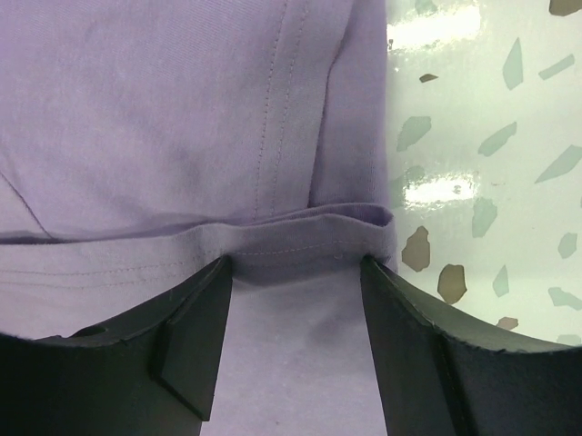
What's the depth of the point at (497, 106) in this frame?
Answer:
Roughly 12.5 centimeters from the viewpoint.
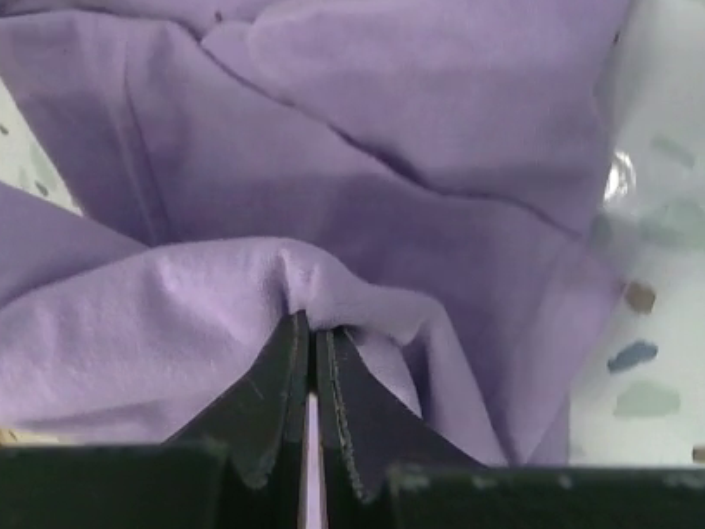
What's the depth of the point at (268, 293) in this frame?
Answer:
Roughly 15.1 centimeters from the viewpoint.
